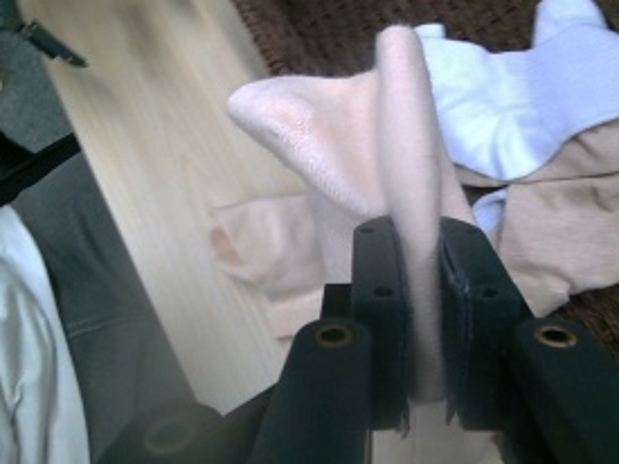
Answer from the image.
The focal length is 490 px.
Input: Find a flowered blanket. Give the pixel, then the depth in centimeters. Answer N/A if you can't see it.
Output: N/A
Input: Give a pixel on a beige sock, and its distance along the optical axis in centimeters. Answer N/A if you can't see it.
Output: column 579, row 228, 26.4 cm
